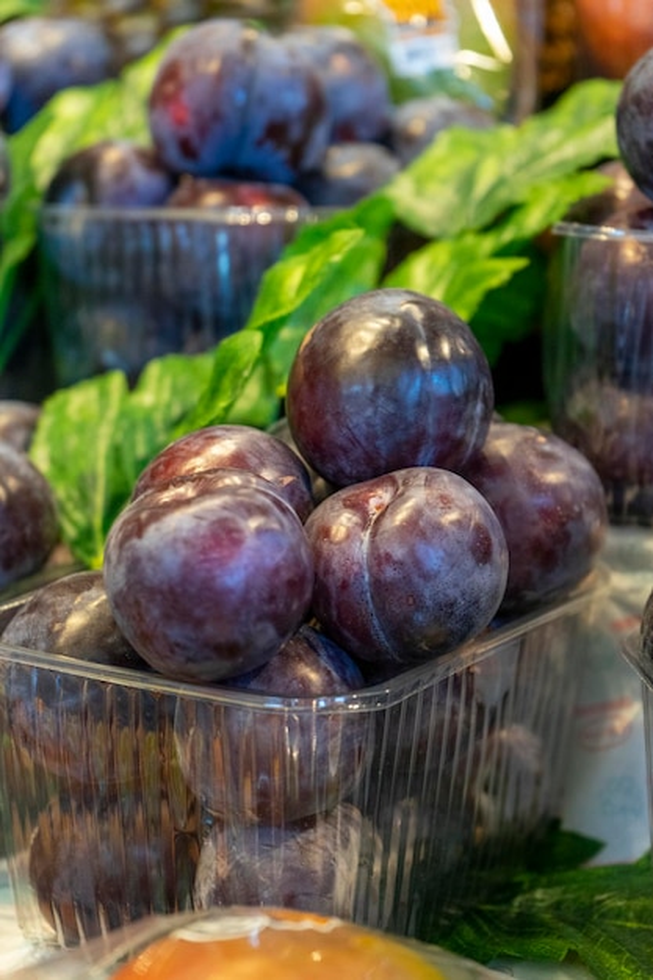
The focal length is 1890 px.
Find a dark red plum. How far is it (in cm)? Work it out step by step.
Pixel: (209, 575)
Edges: (122, 631), (298, 518)
Size in the image = sqrt((298 - 122)**2 + (631 - 518)**2) = 209 px
Actual size ~ 5.1 cm
Distance from the camera = focal length * actual size / size in the image = 1890 * 5.1 / 209 = 46.1 cm
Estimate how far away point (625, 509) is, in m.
0.617
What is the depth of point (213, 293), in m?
0.741
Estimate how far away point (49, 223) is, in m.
0.767
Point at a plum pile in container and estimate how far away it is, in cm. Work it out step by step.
Pixel: (205, 190)
Edges: (52, 343), (356, 39)
Size in the image = sqrt((356 - 52)**2 + (343 - 39)**2) = 430 px
Actual size ~ 17.1 cm
Distance from the camera = focal length * actual size / size in the image = 1890 * 17.1 / 430 = 75.2 cm
